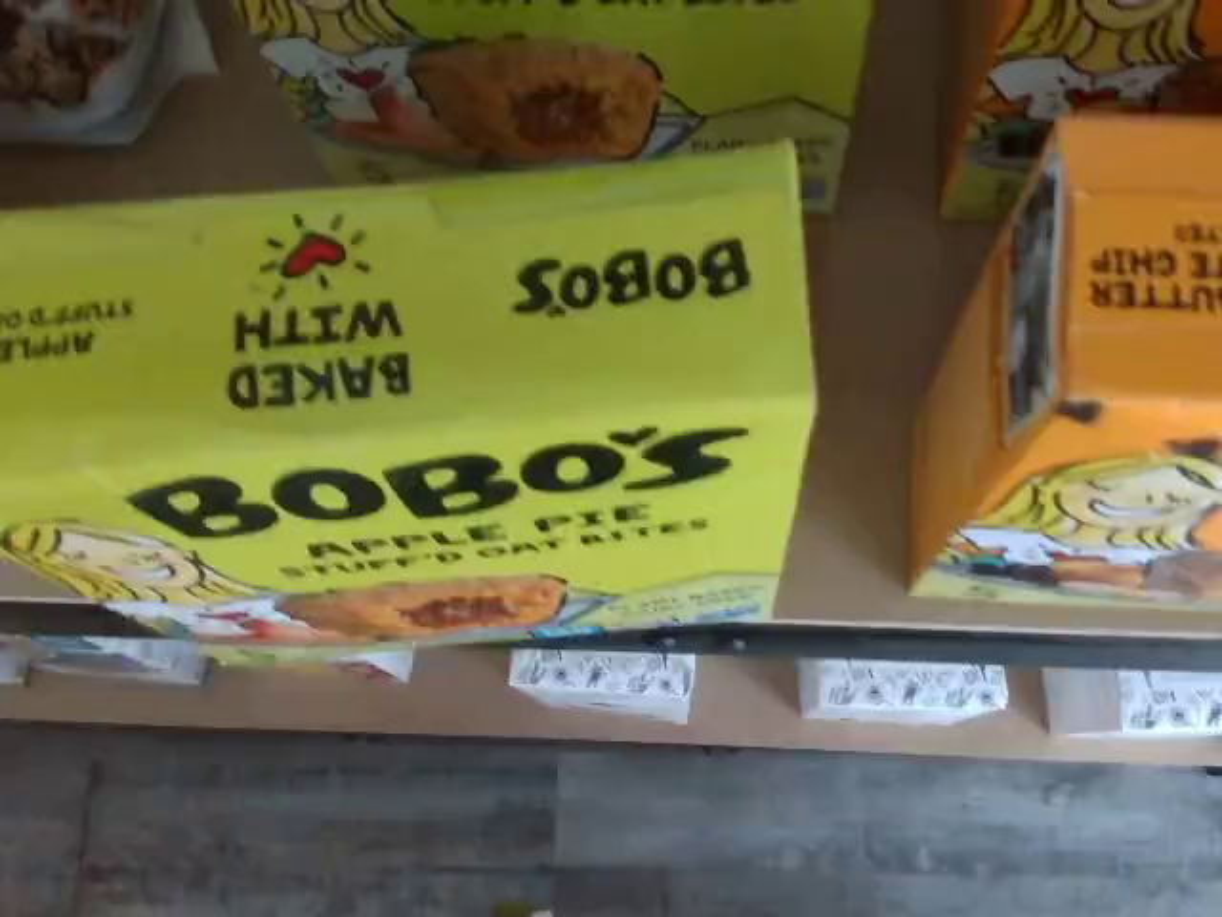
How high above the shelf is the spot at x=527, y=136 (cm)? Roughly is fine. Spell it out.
Four centimetres
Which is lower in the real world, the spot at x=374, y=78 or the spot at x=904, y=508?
The spot at x=904, y=508
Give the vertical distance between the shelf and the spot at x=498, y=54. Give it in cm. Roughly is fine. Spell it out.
Seven centimetres
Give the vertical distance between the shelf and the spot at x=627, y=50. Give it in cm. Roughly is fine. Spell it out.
Eight centimetres
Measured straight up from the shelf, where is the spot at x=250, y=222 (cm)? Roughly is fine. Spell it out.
Sixteen centimetres
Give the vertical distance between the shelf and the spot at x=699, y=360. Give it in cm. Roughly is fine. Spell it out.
Fifteen centimetres
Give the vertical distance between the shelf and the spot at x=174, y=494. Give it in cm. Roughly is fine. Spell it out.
Fourteen centimetres
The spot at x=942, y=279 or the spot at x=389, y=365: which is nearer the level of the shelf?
The spot at x=942, y=279
